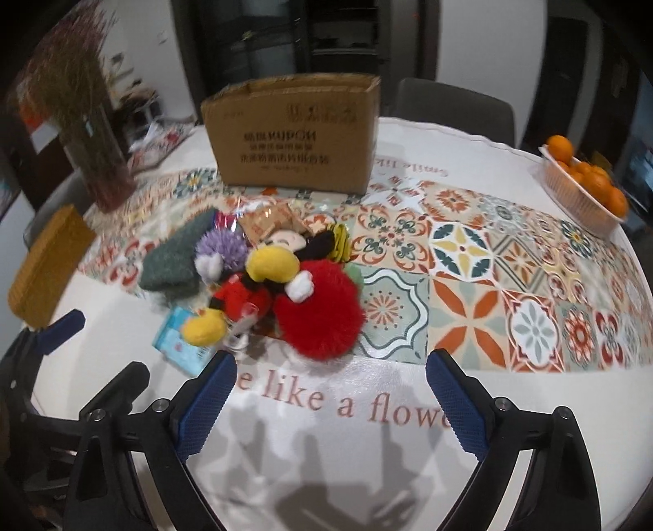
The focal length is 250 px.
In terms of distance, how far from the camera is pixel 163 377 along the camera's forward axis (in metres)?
0.21

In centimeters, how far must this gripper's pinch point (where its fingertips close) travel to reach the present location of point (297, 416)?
10.1

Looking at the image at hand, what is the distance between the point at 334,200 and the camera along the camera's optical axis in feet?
1.11

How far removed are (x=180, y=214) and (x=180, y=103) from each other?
5.631 ft

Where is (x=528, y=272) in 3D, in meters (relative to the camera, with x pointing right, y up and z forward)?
(0.258, 0.011, 0.254)

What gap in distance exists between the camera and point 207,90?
1.27 meters

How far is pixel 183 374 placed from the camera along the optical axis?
8.21 inches

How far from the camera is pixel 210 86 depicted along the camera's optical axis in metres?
1.25

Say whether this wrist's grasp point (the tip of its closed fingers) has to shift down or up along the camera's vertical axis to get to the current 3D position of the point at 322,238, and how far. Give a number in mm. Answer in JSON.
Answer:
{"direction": "up", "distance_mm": 78}

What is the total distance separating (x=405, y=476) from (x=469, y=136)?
2.243 feet

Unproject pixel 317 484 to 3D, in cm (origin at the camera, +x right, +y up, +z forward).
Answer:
(-1.1, -16.2, 15.4)

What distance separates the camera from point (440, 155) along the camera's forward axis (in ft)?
1.38

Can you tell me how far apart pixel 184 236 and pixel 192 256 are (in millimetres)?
29

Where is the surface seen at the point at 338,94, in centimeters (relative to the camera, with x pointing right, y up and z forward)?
(0.9, 20.5, 22.2)

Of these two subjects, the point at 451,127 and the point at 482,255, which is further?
the point at 451,127

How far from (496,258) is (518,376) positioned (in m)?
0.15

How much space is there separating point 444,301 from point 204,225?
0.935 ft

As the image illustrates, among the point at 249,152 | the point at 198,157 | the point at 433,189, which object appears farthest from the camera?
the point at 198,157

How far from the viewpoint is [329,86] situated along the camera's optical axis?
0.32m

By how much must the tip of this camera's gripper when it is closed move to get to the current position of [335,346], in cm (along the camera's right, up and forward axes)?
(0.2, -1.1, 5.3)

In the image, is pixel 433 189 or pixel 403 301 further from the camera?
pixel 433 189

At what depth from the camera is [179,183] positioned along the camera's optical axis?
0.42m

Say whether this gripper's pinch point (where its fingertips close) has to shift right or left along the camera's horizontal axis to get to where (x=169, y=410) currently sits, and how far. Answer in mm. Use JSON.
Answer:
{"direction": "left", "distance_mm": 55}

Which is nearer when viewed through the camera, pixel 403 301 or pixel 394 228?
pixel 403 301

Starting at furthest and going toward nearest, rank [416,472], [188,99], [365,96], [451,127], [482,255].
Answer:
[188,99], [451,127], [482,255], [365,96], [416,472]

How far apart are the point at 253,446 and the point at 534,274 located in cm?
37.3

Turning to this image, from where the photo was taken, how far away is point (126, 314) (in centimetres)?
24.9
